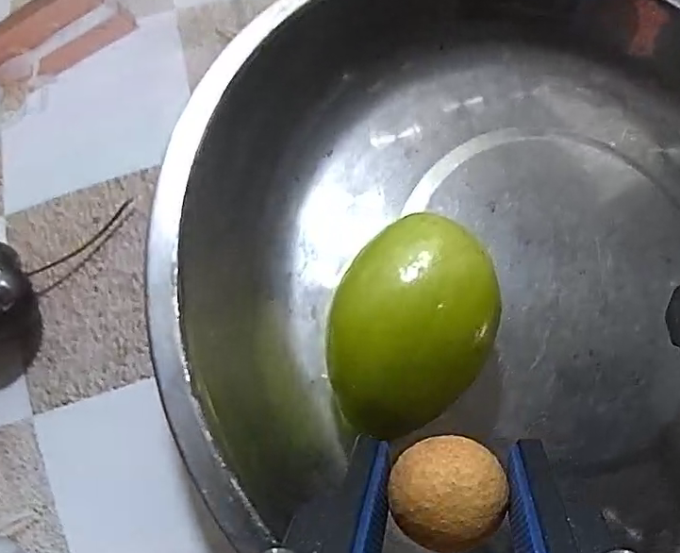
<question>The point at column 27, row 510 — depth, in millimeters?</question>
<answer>132 millimeters.</answer>
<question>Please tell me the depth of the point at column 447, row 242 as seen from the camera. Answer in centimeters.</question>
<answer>12.9 centimeters.</answer>
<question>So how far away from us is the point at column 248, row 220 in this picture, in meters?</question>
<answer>0.151 meters.</answer>
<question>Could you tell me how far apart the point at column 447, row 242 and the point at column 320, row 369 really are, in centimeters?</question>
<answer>4.9 centimeters.</answer>
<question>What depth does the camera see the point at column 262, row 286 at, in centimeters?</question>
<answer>15.1 centimeters.</answer>
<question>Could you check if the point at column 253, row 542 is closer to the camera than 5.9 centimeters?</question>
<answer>No.</answer>
